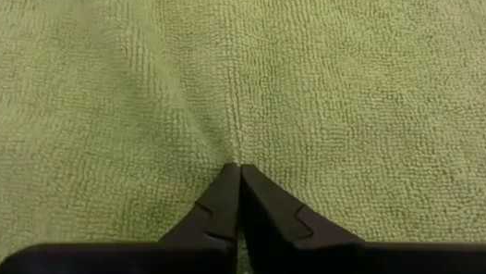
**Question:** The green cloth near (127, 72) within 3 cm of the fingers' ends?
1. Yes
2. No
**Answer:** 2.

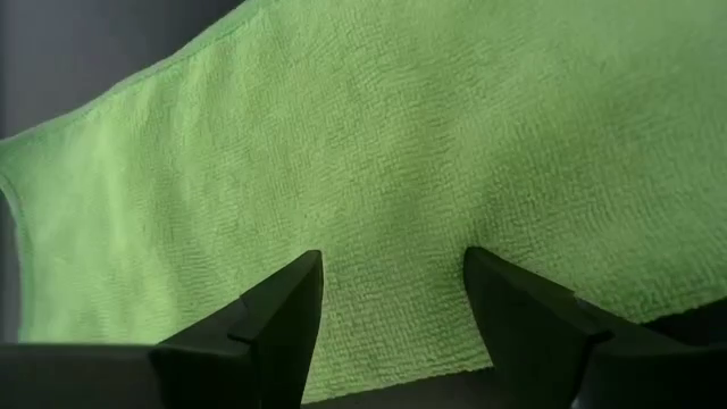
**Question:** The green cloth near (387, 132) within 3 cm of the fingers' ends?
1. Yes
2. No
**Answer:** 2.

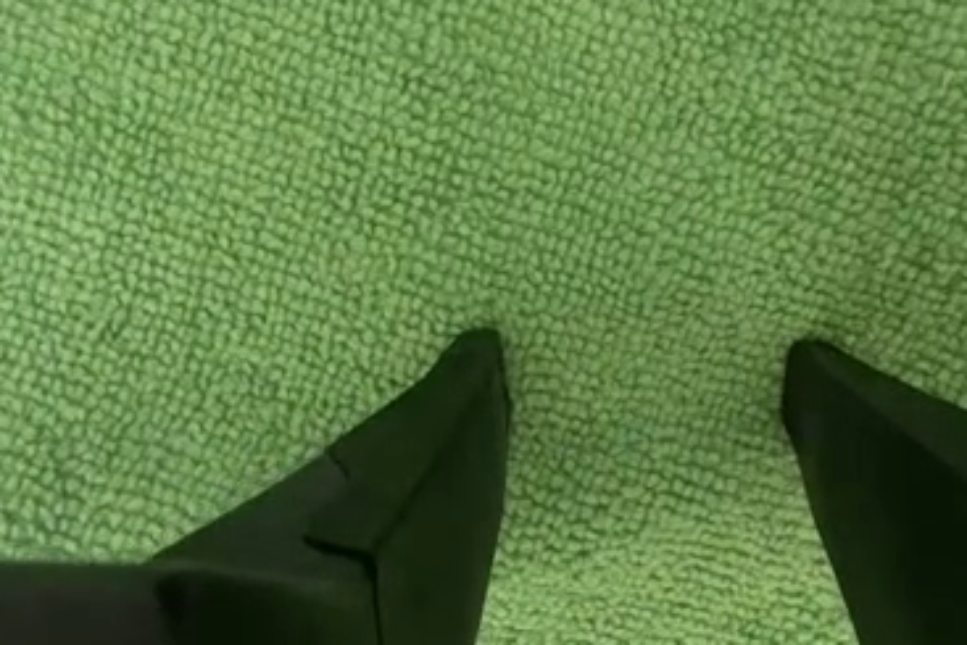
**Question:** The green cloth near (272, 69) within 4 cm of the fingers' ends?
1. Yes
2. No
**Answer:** 2.

